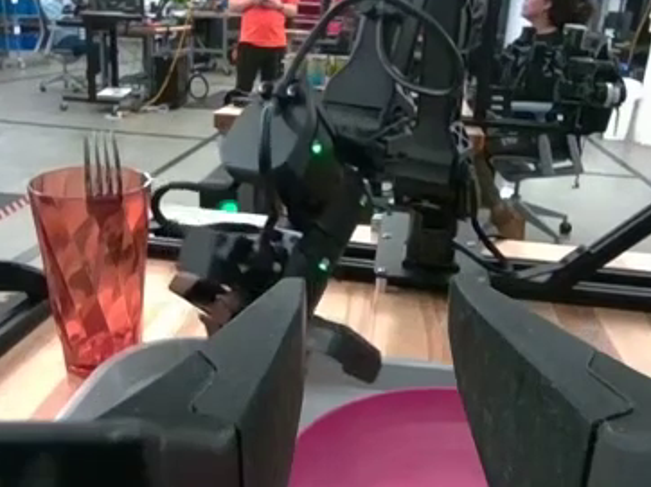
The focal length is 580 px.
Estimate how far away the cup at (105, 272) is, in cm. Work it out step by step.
Real span ≈ 7.5 cm
Endpoints: (46, 271), (145, 274)
Span in the image = √((145 − 46)² + (274 − 271)²) = 99 px
Depth = focal length × real span / span in the image = 580 × 7.5 / 99 = 43.9 cm
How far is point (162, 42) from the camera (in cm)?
537.8
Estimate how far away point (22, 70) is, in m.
5.612
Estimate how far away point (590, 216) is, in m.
3.158
